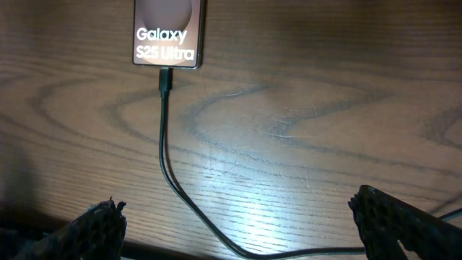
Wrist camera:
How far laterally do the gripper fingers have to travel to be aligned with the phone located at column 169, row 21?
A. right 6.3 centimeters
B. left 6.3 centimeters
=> B.
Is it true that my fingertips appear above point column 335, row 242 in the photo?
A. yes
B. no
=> A.
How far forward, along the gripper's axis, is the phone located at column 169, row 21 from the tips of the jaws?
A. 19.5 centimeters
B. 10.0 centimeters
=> A.
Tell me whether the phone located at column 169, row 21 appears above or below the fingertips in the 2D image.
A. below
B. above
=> B.
